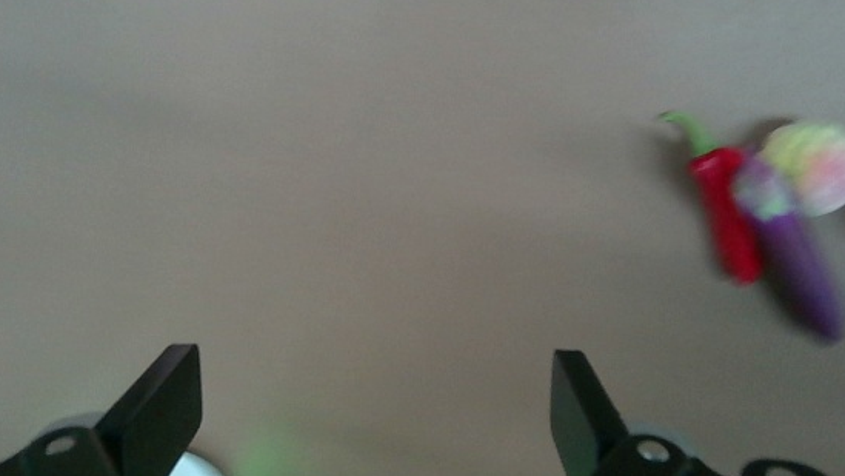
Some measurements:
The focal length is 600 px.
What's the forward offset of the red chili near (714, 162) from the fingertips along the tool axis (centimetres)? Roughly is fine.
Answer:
Roughly 35 cm ahead of the tips.
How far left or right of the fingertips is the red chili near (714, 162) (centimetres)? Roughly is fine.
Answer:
From here, 27 cm right.
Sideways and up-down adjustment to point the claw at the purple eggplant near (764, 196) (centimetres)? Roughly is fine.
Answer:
29 cm right and 0 cm up, then it's aligned.
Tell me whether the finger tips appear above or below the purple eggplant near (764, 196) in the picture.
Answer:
In the picture, the finger tips are below the purple eggplant near (764, 196).
